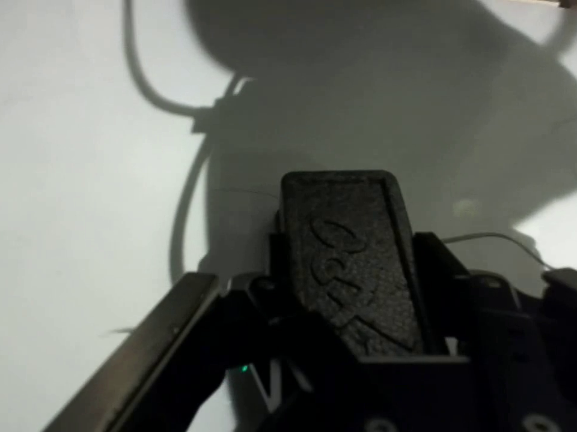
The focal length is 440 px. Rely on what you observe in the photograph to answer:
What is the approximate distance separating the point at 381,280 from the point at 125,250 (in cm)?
11.6

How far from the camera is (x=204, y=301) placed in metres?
0.112

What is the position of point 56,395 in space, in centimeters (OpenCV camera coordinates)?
(-8.1, 6.3, 15.2)

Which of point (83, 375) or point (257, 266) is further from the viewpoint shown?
point (257, 266)

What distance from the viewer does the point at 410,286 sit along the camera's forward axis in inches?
5.82

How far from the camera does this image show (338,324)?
139mm

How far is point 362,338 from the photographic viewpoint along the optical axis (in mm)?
137

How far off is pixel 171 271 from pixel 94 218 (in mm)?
51

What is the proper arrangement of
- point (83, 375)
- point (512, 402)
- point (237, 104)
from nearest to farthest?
point (512, 402), point (83, 375), point (237, 104)

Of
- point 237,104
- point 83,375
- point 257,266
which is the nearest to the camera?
point 83,375

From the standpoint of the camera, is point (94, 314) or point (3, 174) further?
point (3, 174)

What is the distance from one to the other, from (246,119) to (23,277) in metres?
0.157

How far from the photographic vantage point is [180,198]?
0.226 metres

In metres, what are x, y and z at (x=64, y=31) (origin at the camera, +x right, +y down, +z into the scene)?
(-0.178, -0.147, 0.345)

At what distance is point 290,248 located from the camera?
0.488 ft

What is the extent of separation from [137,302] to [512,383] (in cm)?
14.3

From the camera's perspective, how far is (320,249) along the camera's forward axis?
0.156 metres

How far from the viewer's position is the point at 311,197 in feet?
0.564

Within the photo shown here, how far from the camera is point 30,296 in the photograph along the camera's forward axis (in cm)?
17.9

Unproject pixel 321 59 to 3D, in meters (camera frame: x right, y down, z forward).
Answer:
(0.025, -0.123, 0.347)

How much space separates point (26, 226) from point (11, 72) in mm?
153
